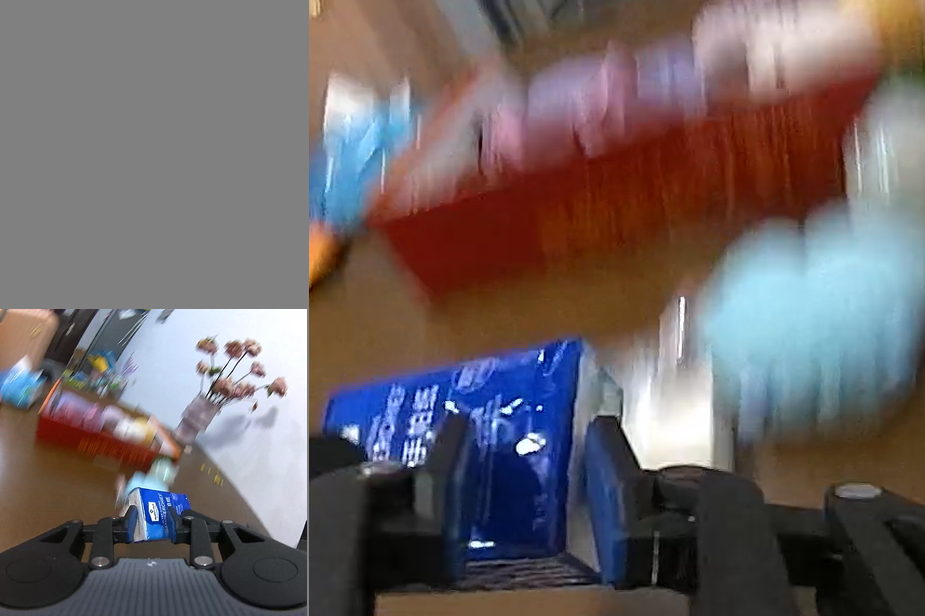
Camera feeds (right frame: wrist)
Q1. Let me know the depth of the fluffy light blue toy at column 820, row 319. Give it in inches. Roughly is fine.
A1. Close to 10in.

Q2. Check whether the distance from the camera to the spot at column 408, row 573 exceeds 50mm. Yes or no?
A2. yes

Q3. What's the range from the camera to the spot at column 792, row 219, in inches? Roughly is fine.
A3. The depth is 14in.

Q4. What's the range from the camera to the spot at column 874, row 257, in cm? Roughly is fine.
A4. Looks like 26cm.

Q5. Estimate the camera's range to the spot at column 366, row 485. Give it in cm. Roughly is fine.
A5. About 10cm.

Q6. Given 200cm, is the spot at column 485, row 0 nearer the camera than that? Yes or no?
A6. no

